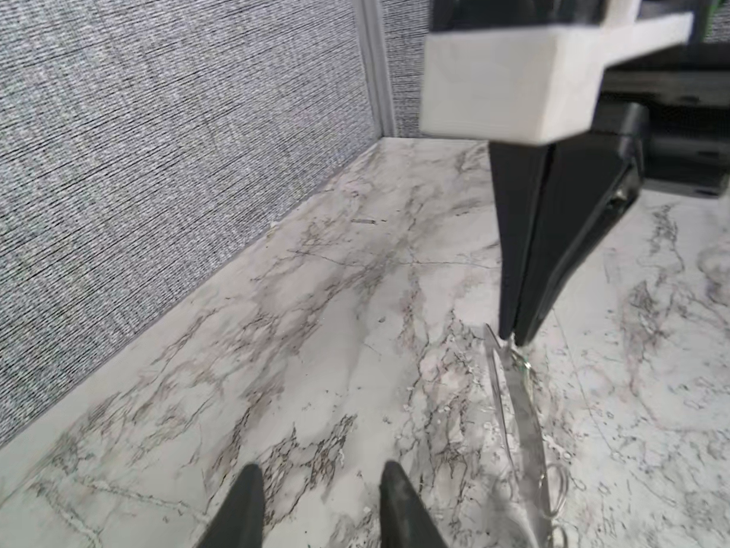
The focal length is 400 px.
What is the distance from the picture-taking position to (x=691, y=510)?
0.906 ft

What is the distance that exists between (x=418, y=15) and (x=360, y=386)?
67.4 centimetres

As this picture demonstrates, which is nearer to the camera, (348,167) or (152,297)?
(152,297)

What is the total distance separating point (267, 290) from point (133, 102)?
288 mm

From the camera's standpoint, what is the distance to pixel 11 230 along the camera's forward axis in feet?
1.299

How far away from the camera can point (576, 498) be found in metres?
0.289

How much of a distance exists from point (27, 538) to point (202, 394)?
176mm

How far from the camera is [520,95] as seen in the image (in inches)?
3.27

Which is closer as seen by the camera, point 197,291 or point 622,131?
point 622,131

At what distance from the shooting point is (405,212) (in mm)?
606

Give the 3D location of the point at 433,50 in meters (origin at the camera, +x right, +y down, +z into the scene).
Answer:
(0.015, -0.046, 0.088)

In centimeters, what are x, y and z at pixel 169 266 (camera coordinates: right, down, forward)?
(-29.1, -1.0, 55.7)

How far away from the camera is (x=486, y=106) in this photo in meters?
0.087

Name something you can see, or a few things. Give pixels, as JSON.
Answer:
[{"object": "keyring", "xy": [523, 433]}]

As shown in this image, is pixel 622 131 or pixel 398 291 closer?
pixel 622 131

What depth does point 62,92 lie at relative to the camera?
0.409 meters

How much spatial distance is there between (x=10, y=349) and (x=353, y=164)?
599mm

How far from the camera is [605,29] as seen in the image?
0.279ft
